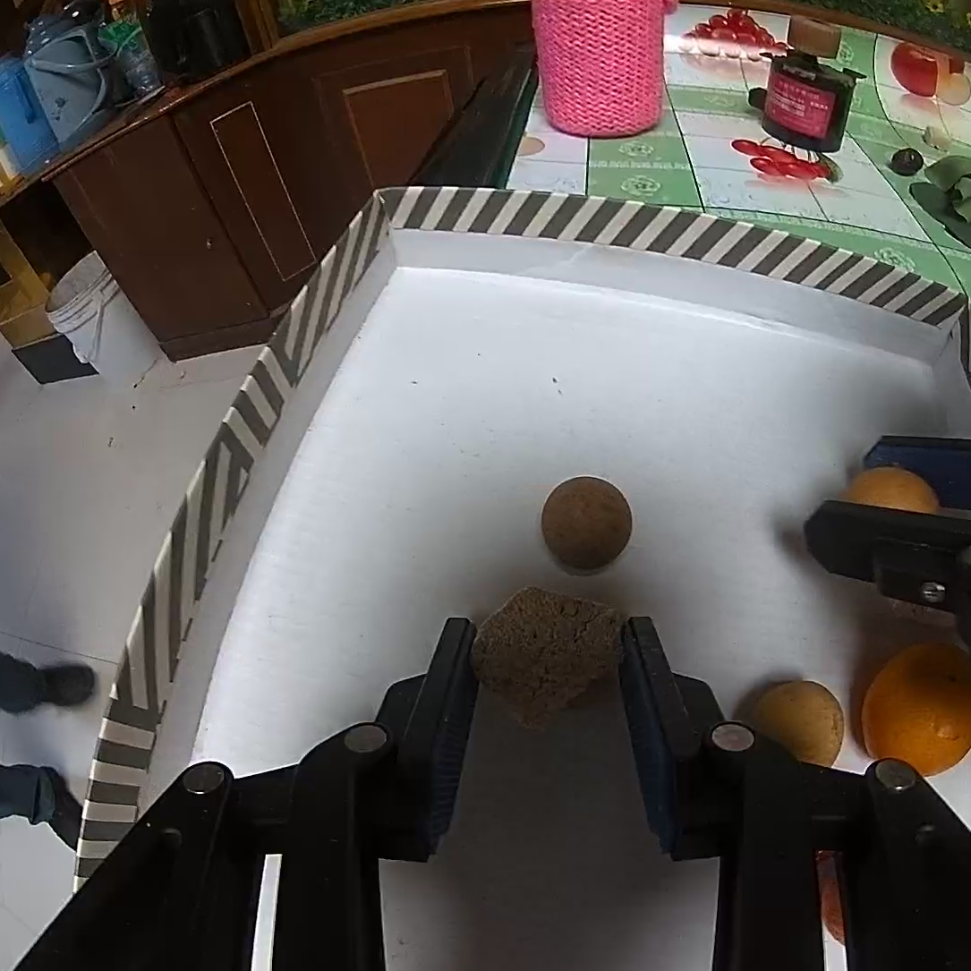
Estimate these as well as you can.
[request] If you extend the line from the orange at <924, 708> through the pink knit-sleeved jar beyond the pink knit-sleeved jar, does it keep heading right or left horizontally?
A. right
B. left
[reply] B
[request] Is it wrong to say that the orange at <924, 708> sits right of the pink knit-sleeved jar from the camera's point of view?
A. no
B. yes
[reply] A
[request] If the rough brown block at <545, 652> were moved to exactly where the pink knit-sleeved jar is, would it look smaller in the photo?
A. yes
B. no
[reply] A
[request] After flipping this image so top swaps with bottom, is the white tray at <664, 250> on the right or left?
A. right
B. left
[reply] A
[request] After a vertical flip (top swapped with bottom), which half of the image would the small dark bottle at <800, 104> be in, right or left?
A. left
B. right
[reply] B
[request] If the white tray at <664, 250> had to be moved to sit on the centre marker, should it go left or right?
A. left
B. right
[reply] A
